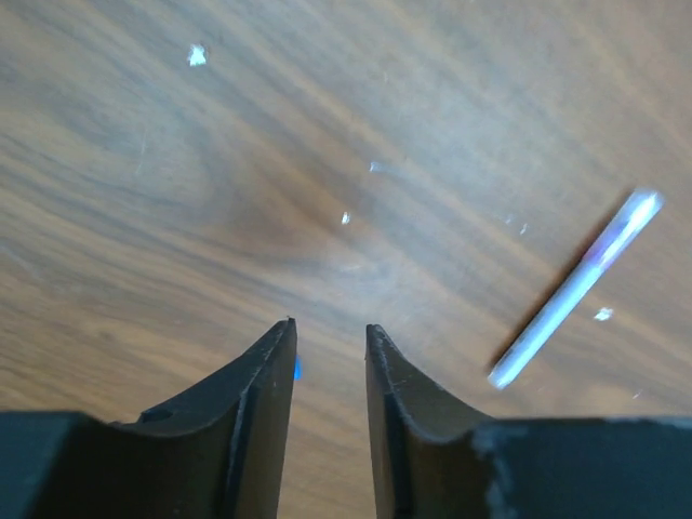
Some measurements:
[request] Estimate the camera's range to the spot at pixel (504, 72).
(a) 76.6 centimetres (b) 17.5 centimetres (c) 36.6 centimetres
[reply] b
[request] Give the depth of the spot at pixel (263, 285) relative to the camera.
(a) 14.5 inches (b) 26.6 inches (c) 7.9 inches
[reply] c
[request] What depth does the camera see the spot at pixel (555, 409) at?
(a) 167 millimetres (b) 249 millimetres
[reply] b
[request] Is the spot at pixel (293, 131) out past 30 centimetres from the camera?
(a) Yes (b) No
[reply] b
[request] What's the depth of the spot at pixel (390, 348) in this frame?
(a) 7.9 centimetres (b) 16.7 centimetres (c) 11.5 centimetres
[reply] c
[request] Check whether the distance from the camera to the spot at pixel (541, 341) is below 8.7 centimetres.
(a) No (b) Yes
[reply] a
